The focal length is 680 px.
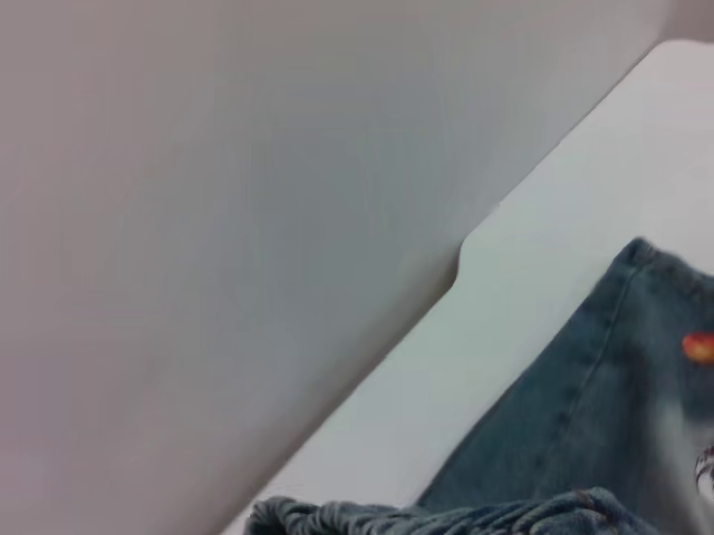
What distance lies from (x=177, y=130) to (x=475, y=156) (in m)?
0.274

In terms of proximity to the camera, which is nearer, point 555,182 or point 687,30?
point 555,182

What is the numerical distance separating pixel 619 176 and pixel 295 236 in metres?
0.325

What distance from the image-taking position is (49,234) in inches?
11.56

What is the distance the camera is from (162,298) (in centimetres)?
35.2

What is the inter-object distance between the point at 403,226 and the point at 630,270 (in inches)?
6.71

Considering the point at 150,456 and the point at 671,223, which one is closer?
the point at 150,456

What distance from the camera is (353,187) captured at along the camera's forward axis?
42.6 centimetres

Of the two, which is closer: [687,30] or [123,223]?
[123,223]

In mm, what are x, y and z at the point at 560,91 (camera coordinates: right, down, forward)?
(181, -153, 586)

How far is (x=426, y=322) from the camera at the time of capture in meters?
0.517

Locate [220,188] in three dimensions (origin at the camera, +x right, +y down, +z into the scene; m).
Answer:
(-0.066, -0.042, 0.348)

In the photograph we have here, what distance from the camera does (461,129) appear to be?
49.1 centimetres

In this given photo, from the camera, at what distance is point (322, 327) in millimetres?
466

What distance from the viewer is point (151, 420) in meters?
0.383

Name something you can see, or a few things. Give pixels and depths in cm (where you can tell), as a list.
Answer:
- denim leg (590, 412): 43.3 cm
- ruffled waistband (336, 519)

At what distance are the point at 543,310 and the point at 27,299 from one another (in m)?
0.349

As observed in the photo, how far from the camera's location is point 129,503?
398mm
